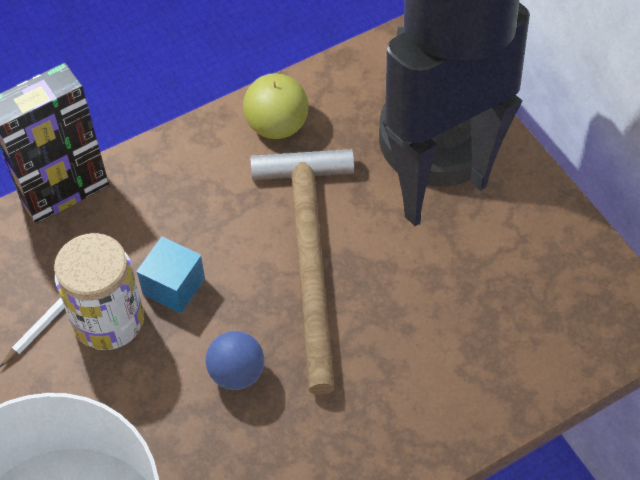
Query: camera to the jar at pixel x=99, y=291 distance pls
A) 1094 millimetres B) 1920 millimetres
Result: A)
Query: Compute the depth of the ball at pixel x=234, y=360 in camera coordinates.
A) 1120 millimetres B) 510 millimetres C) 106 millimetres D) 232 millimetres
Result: A)
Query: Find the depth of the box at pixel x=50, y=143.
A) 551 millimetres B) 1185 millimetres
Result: B)
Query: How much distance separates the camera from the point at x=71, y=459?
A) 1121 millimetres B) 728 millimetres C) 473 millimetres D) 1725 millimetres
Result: A)
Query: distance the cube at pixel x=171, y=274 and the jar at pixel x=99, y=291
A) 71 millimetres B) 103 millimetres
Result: B)
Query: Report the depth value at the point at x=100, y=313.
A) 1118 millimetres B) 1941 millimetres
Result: A)
